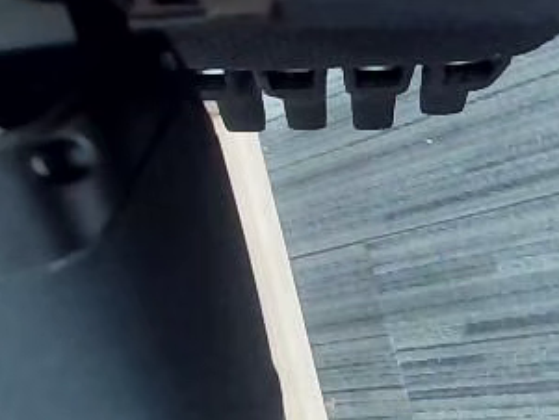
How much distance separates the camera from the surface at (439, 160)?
60.5 cm
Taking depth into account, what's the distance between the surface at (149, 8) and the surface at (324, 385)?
71.0 cm
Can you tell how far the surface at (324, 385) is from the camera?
72.1 cm
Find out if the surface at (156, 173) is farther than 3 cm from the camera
Yes
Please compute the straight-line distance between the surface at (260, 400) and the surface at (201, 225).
2.7 cm
